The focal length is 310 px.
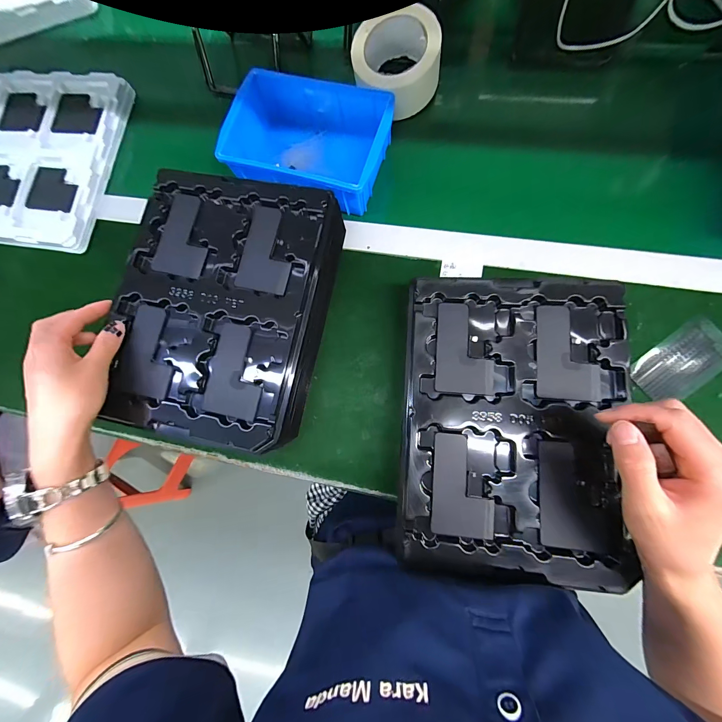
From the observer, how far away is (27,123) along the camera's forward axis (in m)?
0.487

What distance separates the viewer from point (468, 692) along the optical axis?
0.176 meters

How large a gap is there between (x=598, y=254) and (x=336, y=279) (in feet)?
1.058

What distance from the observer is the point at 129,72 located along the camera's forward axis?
50.1 centimetres

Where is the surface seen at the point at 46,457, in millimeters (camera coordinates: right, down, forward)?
(-267, 82, 265)

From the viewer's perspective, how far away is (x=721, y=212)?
1.229 ft

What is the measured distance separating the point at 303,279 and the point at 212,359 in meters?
0.130

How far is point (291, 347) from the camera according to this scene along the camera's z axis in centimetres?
32.6

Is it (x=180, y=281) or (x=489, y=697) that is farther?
(x=180, y=281)

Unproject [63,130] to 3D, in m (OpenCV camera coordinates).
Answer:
(-0.460, -0.356, 0.481)

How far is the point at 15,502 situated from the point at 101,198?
0.431 metres

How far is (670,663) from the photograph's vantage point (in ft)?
0.885

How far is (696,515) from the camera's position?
0.654 ft

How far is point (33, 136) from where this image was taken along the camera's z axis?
0.480m

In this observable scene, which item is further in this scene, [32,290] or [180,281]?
[32,290]

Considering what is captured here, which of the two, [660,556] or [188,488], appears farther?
[188,488]

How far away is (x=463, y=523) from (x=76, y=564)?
35.3 cm

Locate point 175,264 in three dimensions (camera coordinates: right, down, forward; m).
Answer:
(-0.209, -0.108, 0.350)

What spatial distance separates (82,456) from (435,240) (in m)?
0.440

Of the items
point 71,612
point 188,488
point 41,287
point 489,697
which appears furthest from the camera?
point 188,488

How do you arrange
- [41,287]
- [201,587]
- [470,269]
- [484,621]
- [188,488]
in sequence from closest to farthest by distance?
[484,621], [470,269], [41,287], [201,587], [188,488]

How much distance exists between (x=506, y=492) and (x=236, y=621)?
3.746ft

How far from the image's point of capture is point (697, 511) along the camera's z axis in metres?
0.199
